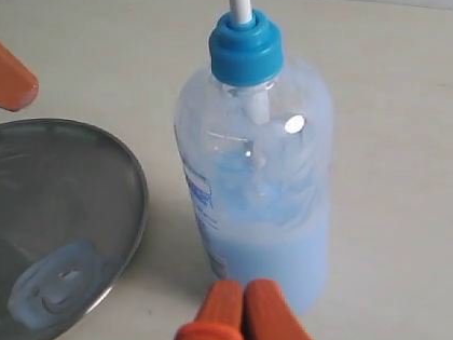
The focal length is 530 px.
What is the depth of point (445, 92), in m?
0.53
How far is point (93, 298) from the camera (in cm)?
40.1
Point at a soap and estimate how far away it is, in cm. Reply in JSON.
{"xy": [60, 281], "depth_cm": 42.5}
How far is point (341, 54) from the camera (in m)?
0.58
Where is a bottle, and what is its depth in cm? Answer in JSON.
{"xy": [261, 184], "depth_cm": 27.1}
